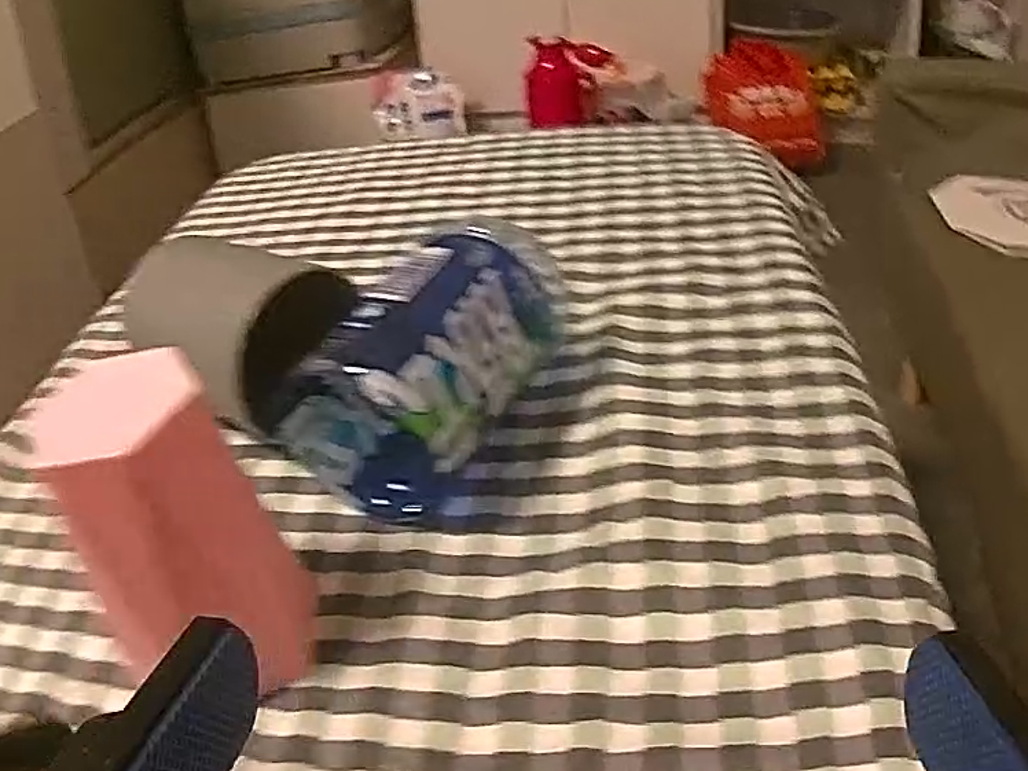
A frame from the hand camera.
1. Of two statements, 'the pink block located at [176, 539] is left of the centre' and 'the pink block located at [176, 539] is right of the centre', which is false, the first or the second?
The second.
2. Suppose a toy car drives from the pink block located at [176, 539] straight to the photo's left side. Does it have to cross the middle of the photo?
No.
